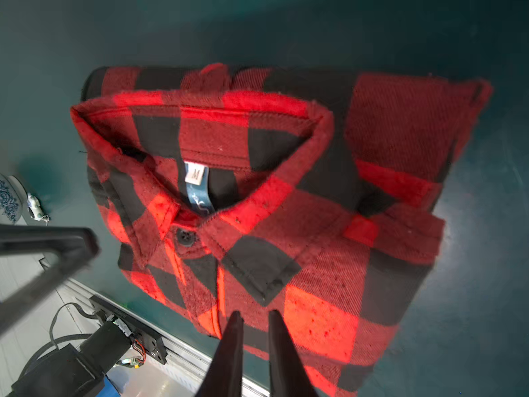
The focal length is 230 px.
> my fingertips and the white label at [196, 168], less than 10 centimeters apart?
yes
> What is the remaining forward travel for the fingers to reach the cloth at [328, 153] (cm)?
Projected onto the approach axis, the distance from the fingertips to the cloth at [328, 153] comes to 2.5 centimeters.
> How much left-right adjustment before the fingers are lined up with the cloth at [328, 153] (cm)?
For the fingers to line up with the cloth at [328, 153], the hand should shift 3.3 centimeters to the right.
> I'm the arm. In my wrist camera, how far is the cloth at [328, 153] above or below where I'm pointing (cm)?
From the hand camera's perspective, the cloth at [328, 153] is offset from the gripper centerline by 6.1 centimeters up.
